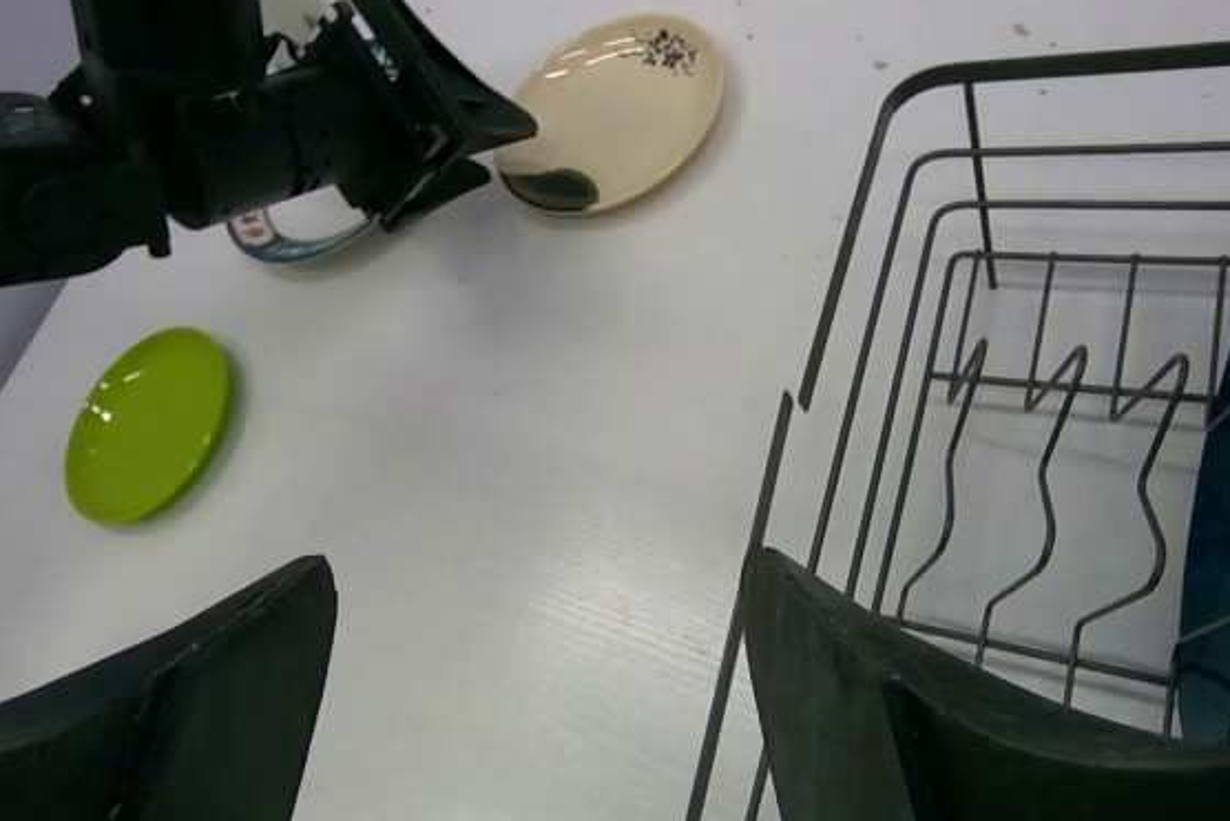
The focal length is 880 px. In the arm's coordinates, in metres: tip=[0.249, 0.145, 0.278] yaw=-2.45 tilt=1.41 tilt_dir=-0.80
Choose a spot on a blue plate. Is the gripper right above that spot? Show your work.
Blue plate: pixel (1224, 572)
Spot straight below the gripper: (823, 783)
Gap right in the image ≈ 0.145 m
Gap up in the image ≈ 0.046 m
Image right, in the arm's axes = (cos(yaw), sin(yaw)) = (cos(-2.45), sin(-2.45)) = (-0.770, -0.638)
Image up, in the arm's axes = (-sin(yaw), cos(yaw)) = (0.638, -0.770)
Move = gap right · image right + gap up · image up = 0.145 · (-0.770, -0.638) + 0.046 · (0.638, -0.770) = (-0.082, -0.128) m
Target = tip + move = (0.249, 0.145) + (-0.082, -0.128) = (0.167, 0.017) m
Length of the move = √((-0.082)² + (-0.128)²) = 0.152 m
Lined up (within 0.02 m)? 0.152 ≥ 0.02, so no
